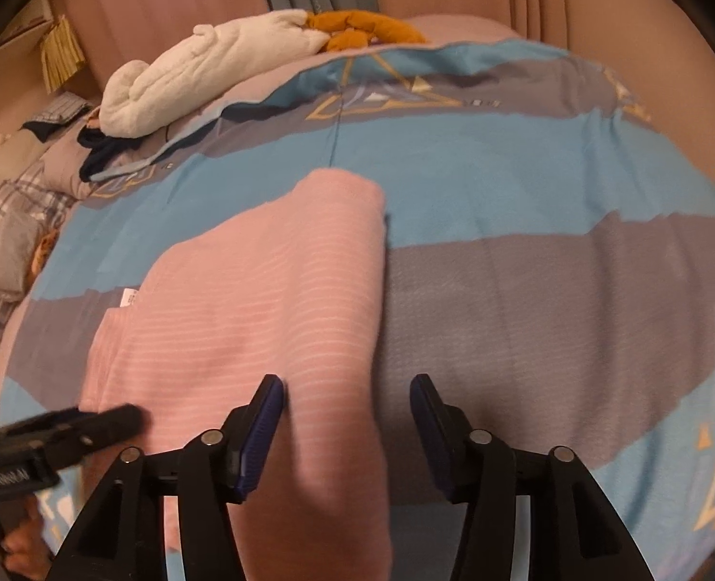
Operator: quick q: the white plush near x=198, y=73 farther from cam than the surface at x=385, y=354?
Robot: Yes.
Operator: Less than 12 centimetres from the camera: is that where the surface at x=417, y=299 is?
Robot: No.
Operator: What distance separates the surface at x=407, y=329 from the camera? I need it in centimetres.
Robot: 17 centimetres.
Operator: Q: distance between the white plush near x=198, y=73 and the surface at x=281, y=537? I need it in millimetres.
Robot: 673 millimetres.
